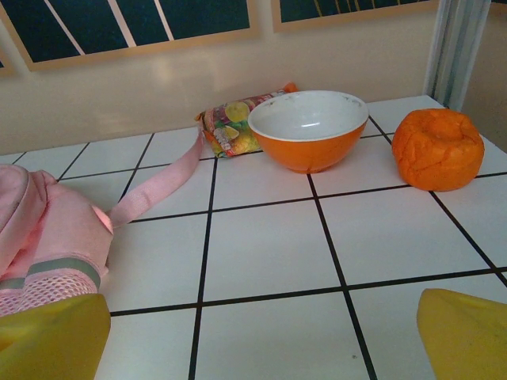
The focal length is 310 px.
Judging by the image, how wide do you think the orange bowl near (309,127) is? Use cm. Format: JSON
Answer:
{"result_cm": 10.8}
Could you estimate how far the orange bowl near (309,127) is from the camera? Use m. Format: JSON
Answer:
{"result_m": 0.345}
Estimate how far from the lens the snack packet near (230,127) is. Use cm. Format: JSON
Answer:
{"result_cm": 37.5}
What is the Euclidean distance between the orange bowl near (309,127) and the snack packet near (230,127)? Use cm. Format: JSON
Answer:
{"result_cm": 9.4}
